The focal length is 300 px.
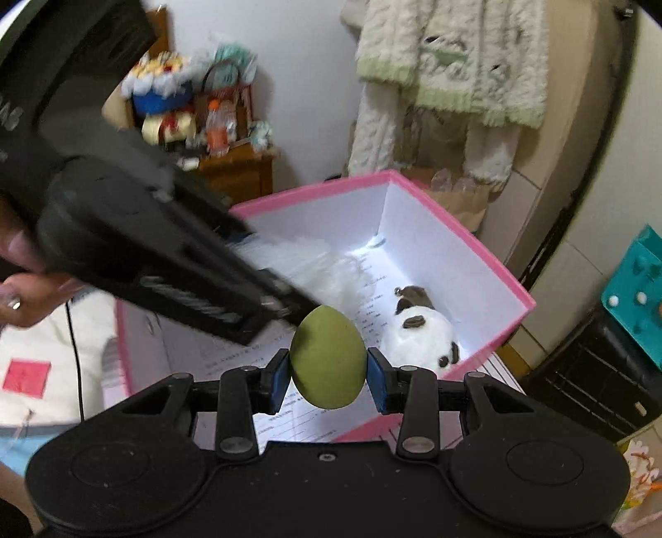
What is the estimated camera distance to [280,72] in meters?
0.999

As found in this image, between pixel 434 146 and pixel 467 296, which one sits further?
pixel 434 146

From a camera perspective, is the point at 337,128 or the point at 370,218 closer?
the point at 370,218

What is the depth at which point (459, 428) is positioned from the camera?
0.806 ft

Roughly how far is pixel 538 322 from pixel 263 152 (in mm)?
1079

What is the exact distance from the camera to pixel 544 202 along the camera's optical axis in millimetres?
853

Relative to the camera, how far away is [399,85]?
628 millimetres

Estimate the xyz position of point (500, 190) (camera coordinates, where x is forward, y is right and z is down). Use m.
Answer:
(0.974, 0.644, -0.356)

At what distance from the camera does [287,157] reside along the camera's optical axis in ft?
4.299

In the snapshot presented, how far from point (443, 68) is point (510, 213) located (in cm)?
63.4

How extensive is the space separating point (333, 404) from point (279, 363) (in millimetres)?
33

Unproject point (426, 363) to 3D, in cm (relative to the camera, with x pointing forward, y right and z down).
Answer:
(22.3, 7.7, 5.8)

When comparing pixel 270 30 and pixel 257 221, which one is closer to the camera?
pixel 257 221

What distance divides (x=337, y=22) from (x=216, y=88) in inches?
22.16

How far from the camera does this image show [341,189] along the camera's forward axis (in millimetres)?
300

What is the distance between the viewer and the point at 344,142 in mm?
1347

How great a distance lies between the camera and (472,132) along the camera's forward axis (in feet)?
2.762
